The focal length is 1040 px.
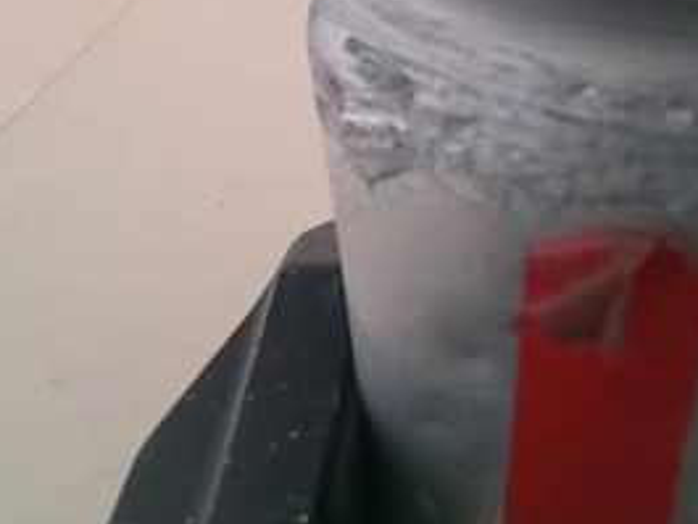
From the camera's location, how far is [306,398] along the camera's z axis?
0.222ft

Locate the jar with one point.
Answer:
(672, 330)

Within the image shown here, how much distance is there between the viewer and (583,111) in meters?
0.053

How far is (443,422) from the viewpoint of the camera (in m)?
0.063

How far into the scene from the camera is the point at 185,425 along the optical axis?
69mm

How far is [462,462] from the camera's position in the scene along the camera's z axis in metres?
0.063

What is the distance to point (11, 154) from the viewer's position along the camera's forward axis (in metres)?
0.453

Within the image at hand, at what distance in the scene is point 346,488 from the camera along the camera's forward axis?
67mm

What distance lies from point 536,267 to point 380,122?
0.039 ft

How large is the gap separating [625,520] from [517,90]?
0.084 ft

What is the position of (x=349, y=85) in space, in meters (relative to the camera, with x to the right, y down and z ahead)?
(0.000, -0.010, 0.059)

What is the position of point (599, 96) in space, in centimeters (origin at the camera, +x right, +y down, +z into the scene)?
(1.3, -0.9, 5.2)

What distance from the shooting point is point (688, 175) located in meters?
0.052

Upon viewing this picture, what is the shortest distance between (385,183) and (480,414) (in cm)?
1.4
